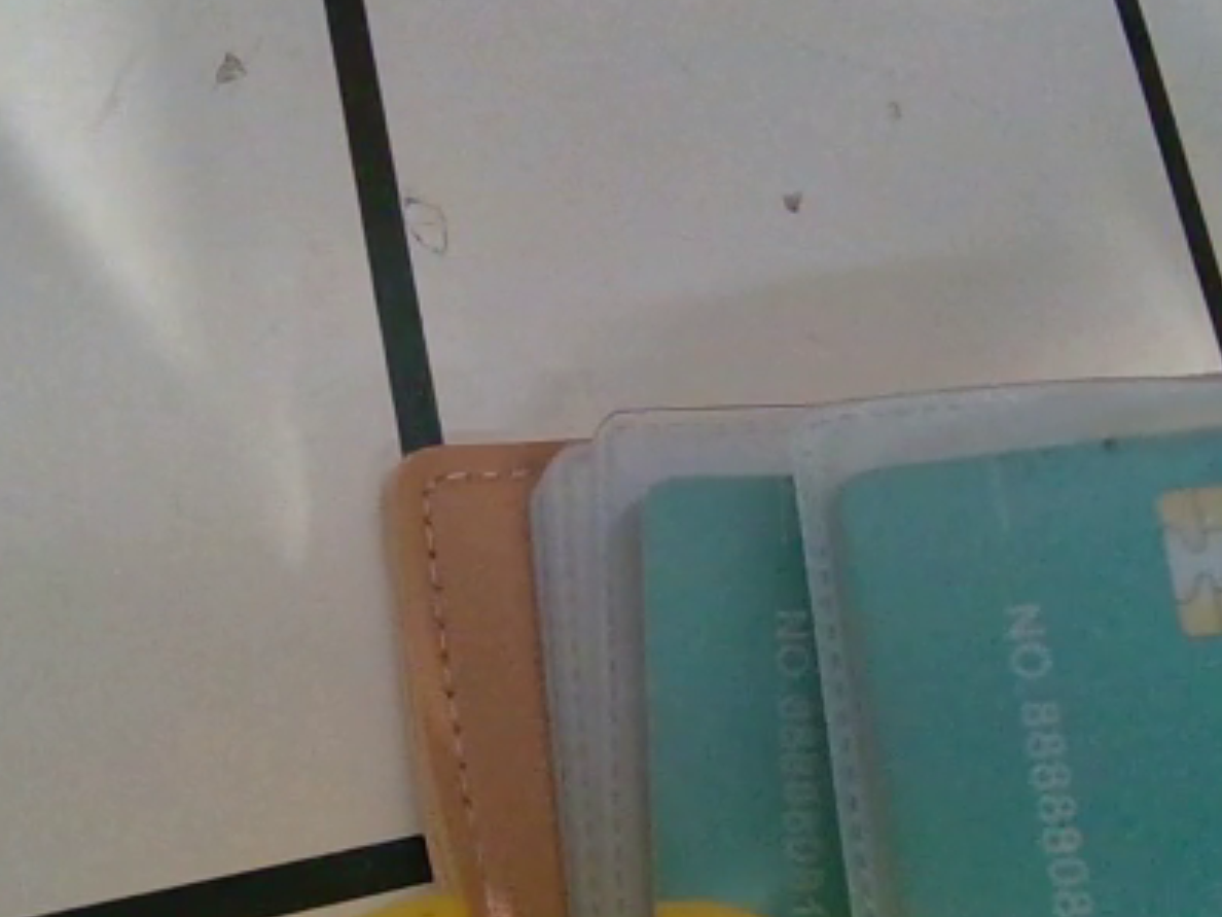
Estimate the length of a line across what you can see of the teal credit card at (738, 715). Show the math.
Actual span ≈ 1.4 cm
Edge pixels: (648, 727), (819, 706)
Span in pixels = sqrt((819 - 648)^2 + (727 - 706)^2) = 172 px
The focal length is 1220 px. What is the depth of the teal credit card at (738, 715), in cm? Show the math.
Depth = focal length * actual span / span in pixels = 1220 * 1.4 / 172 = 9.9 cm
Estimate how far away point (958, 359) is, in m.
0.13
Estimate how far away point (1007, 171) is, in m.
0.14
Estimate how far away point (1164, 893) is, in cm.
9.2
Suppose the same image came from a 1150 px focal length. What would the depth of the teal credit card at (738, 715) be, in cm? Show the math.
Depth = focal length * actual span / span in pixels = 1150 * 1.4 / 172 = 9.4 cm
